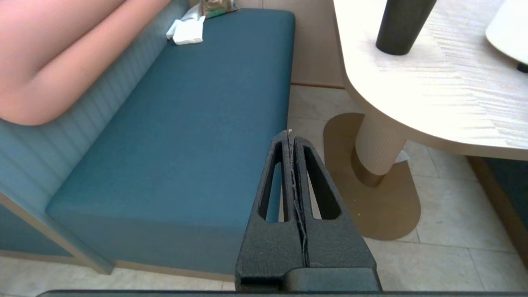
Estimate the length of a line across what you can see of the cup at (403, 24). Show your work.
Real span ≈ 6.5 cm
Opposite edges: (382, 18), (421, 29)
Span in the image = √((421 - 382)² + (29 - 18)²) = 41 px
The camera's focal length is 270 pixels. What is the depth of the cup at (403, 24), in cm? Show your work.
Depth = focal length · real span / span in the image = 270 · 6.5 / 41 = 42.8 cm
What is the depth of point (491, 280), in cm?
91.1
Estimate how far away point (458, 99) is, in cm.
39.9
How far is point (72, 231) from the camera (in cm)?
65.1
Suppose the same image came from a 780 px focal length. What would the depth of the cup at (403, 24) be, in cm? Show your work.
Depth = focal length · real span / span in the image = 780 · 6.5 / 41 = 123.7 cm
